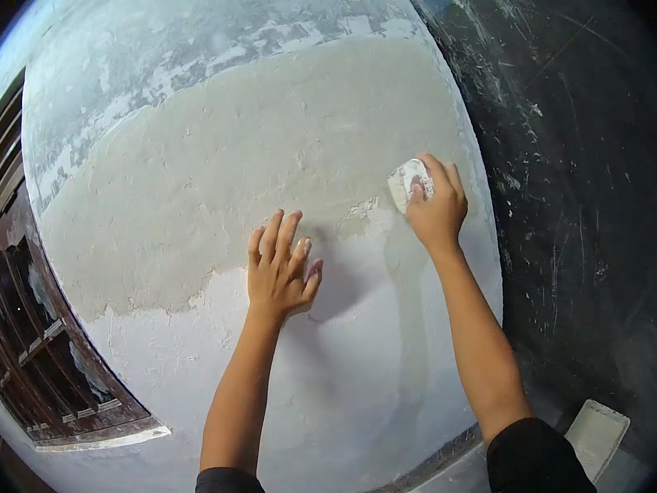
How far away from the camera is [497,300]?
554 millimetres

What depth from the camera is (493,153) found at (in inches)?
20.13

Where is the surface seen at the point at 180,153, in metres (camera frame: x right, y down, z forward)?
(-0.214, -0.136, 0.302)

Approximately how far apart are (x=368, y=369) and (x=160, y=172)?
1.690 ft

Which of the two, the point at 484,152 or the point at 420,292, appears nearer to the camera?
the point at 420,292

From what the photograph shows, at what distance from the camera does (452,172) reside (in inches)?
11.95

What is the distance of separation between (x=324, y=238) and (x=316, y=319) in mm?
138

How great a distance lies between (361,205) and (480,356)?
288 millimetres

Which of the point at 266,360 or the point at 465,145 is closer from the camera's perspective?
the point at 266,360

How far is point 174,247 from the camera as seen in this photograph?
0.325 m

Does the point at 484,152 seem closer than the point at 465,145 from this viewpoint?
No

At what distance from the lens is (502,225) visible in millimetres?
643

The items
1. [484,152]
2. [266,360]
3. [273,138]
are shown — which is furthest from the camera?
[484,152]

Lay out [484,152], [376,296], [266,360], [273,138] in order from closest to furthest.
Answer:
[266,360] → [273,138] → [376,296] → [484,152]

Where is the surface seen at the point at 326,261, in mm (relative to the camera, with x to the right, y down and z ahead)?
(-3, 24, 398)

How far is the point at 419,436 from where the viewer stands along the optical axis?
1.984 ft

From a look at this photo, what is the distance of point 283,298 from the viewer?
1.123 feet

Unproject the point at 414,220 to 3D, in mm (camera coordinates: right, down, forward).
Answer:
(111, -33, 313)

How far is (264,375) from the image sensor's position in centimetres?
28.9

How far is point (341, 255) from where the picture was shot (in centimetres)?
40.7

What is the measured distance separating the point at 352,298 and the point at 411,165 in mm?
237

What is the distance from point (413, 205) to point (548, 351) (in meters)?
0.967

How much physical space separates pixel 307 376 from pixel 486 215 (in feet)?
1.692
